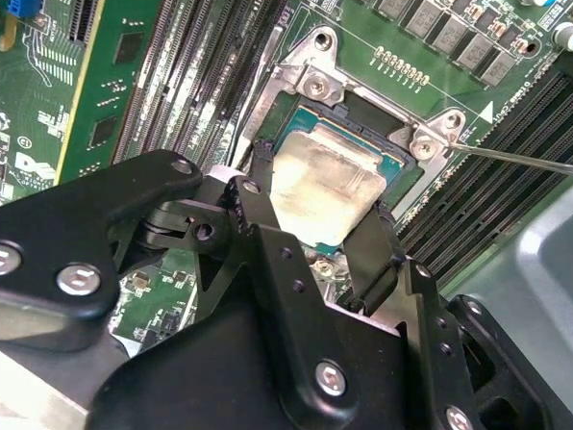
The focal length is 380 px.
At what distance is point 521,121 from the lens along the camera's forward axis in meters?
0.14

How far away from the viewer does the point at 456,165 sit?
149mm

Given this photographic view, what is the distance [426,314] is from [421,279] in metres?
0.02

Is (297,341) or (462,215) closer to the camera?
(297,341)

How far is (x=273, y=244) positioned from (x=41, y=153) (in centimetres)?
11.8

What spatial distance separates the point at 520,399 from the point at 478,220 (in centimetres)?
9.1

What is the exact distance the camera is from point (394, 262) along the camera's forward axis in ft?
0.41

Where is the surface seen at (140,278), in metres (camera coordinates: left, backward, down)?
(0.072, -0.190, 0.032)

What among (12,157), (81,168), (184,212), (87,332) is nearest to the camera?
(87,332)

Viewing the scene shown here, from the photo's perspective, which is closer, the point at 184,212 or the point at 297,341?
the point at 297,341

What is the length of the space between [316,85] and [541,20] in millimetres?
74

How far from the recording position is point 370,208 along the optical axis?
14.9cm

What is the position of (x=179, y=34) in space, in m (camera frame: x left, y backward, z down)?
(0.035, -0.123, -0.058)

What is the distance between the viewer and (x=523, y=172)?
0.15 meters

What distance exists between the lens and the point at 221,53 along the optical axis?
126 millimetres

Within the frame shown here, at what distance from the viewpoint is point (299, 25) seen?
12.2 centimetres

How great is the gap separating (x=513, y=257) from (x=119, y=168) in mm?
164

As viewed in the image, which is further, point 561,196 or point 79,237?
point 561,196

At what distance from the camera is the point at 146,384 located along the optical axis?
0.179ft

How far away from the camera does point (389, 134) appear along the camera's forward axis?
14.0 centimetres

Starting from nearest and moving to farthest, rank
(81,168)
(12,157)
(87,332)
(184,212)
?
(87,332) → (184,212) → (81,168) → (12,157)

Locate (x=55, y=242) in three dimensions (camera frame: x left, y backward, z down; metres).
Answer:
(0.039, -0.064, 0.005)

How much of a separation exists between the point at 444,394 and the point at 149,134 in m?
0.13
